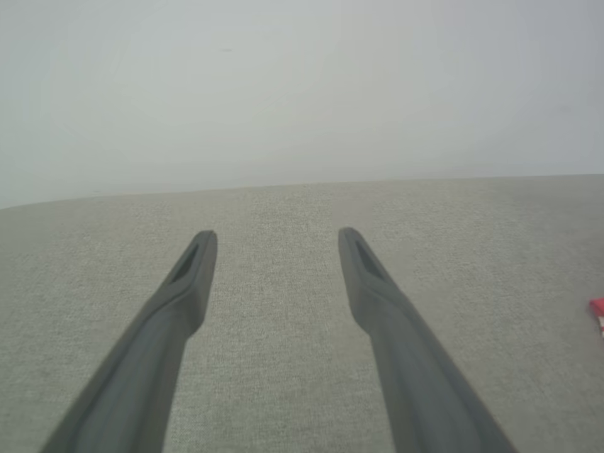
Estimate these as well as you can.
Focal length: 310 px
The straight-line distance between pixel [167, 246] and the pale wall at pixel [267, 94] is 331 mm.
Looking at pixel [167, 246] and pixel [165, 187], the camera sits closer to pixel [167, 246].
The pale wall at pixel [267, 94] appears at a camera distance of 506 mm.
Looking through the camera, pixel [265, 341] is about 204 mm away.
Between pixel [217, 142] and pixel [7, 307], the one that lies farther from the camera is pixel [217, 142].
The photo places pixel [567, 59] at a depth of 532 mm.
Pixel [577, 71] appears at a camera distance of 545 mm.
